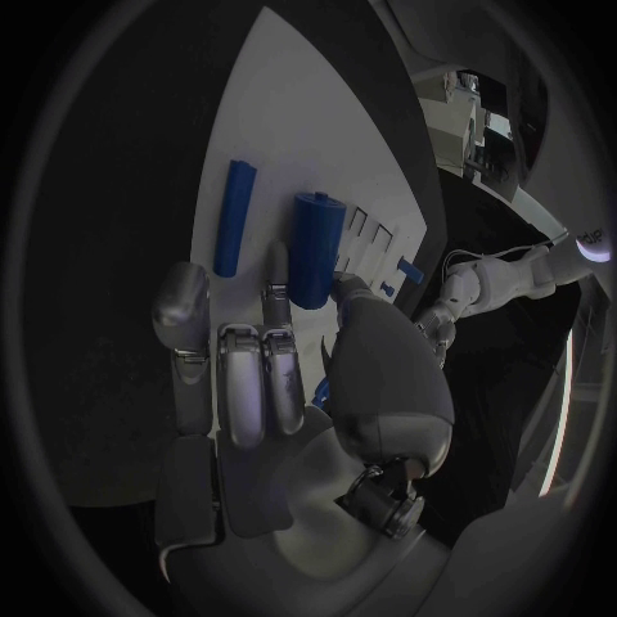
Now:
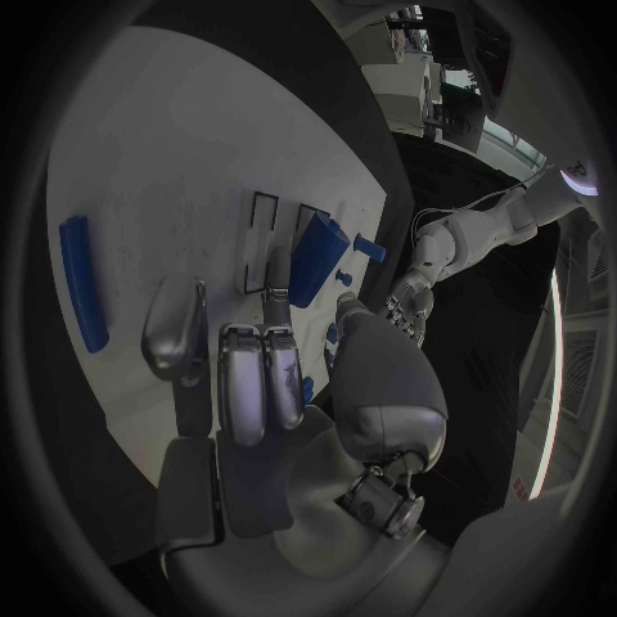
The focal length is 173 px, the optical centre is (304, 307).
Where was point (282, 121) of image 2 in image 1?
[373, 154]
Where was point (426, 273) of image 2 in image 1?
[451, 308]
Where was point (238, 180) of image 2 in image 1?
[342, 188]
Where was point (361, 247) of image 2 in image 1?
[403, 267]
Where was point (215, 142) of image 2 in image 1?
[335, 155]
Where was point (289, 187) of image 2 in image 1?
[368, 204]
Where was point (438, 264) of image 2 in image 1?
[463, 301]
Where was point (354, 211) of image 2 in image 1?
[403, 235]
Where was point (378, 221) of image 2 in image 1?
[417, 248]
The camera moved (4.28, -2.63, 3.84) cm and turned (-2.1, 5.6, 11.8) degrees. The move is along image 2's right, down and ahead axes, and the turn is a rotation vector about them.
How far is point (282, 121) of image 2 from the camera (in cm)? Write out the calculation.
Match in image 1: (373, 154)
Lens distortion: too large to triangulate
Depth by eye ≈ 9.4 cm
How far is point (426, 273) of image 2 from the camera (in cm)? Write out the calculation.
Match in image 1: (451, 308)
Lens distortion: too large to triangulate
Depth by eye ≈ 33.4 cm
